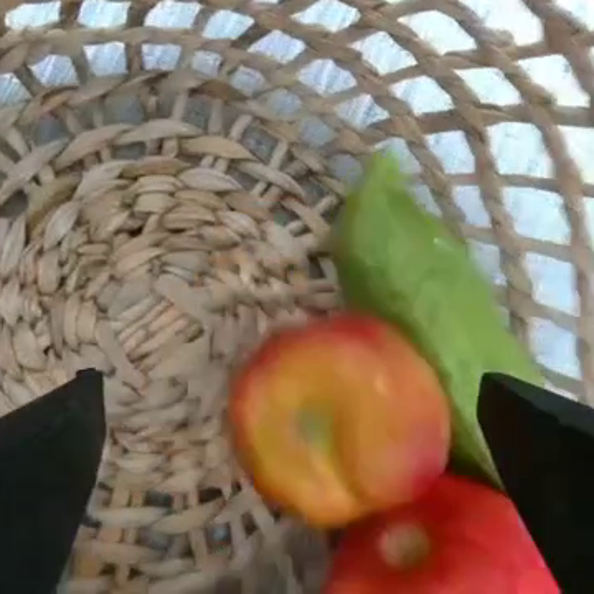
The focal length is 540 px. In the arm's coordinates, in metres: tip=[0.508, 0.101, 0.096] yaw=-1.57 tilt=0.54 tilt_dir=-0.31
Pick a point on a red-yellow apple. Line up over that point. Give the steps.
Red-yellow apple: at (337, 419)
Where the gripper would land: (252, 387)
Error right in the picture ≈ 0.023 m
Error up in the picture ≈ -0.009 m
Picture right, in the arm's axes = (cos(yaw), sin(yaw)) = (cos(-1.57), sin(-1.57)) = (0.001, -1.000)
Picture up, in the arm's axes = (-sin(yaw), cos(yaw)) = (1.000, 0.001)
Move = error right × picture right + error up × picture up = 0.023 × (0.001, -1.000) + (-0.009) × (1.000, 0.001) = (-0.009, -0.023) m
New position = tip + move = (0.508, 0.101) + (-0.009, -0.023) = (0.499, 0.078) m
Length of the move = √((-0.009)² + (-0.023)²) = 0.025 m
Lined up before moving (within 0.02 m)? 0.025 ≥ 0.02, so no
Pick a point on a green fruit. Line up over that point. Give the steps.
Green fruit: at (419, 282)
Where the gripper would land: (252, 387)
Error right in the picture ≈ 0.057 m
Error up in the picture ≈ 0.035 m
Picture right, in the arm's axes = (cos(yaw), sin(yaw)) = (cos(-1.57), sin(-1.57)) = (0.001, -1.000)
Picture up, in the arm's axes = (-sin(yaw), cos(yaw)) = (1.000, 0.001)
Move = error right × picture right + error up × picture up = 0.057 × (0.001, -1.000) + 0.035 × (1.000, 0.001) = (0.035, -0.057) m
New position = tip + move = (0.508, 0.101) + (0.035, -0.057) = (0.543, 0.044) m
Length of the move = √(0.035² + (-0.057)²) = 0.067 m
Lined up before moving (within 0.02 m)? 0.067 ≥ 0.02, so no
